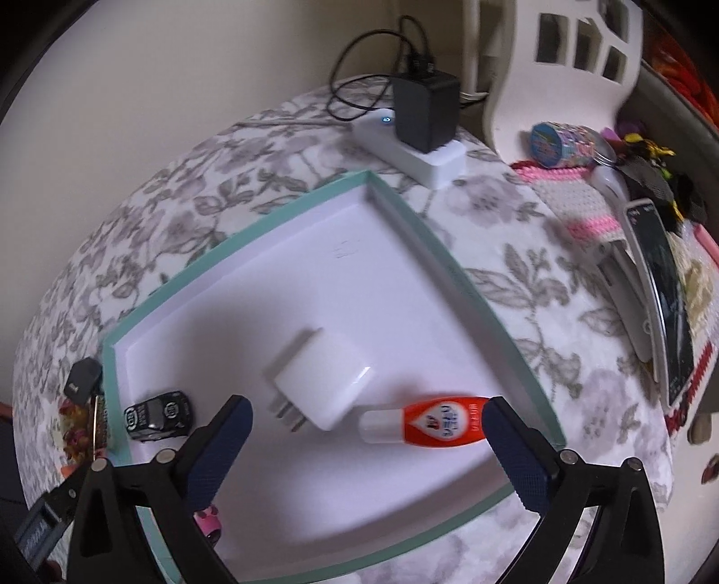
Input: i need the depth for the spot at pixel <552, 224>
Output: 18.5 cm
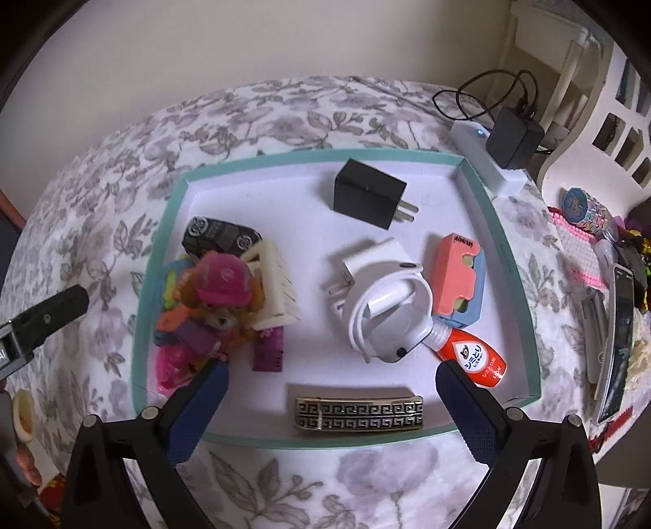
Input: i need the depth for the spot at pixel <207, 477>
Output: 12.5 cm
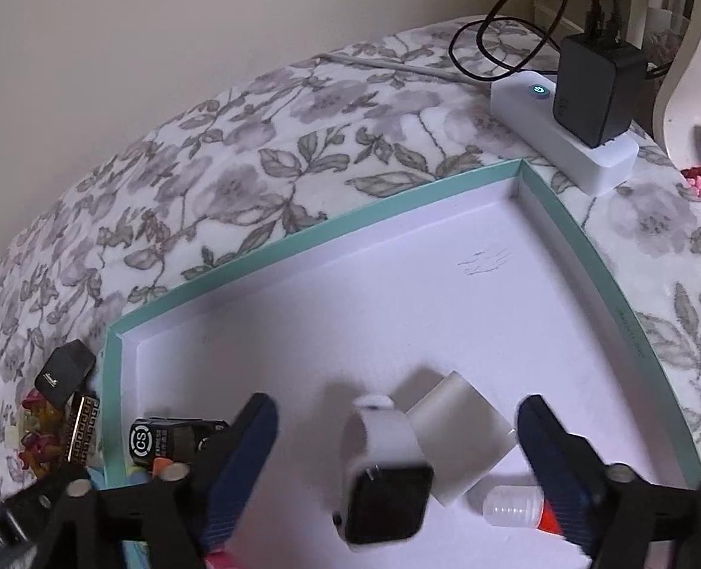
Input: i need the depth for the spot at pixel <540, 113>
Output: 20.0 cm
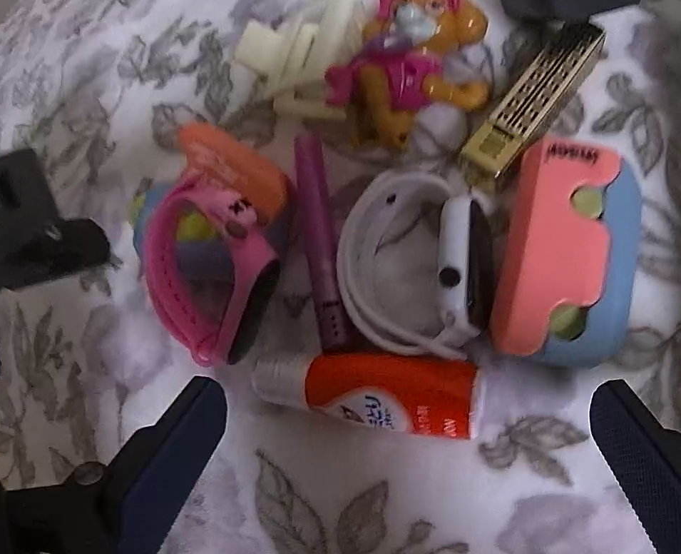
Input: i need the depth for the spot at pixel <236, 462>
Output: 15.2 cm
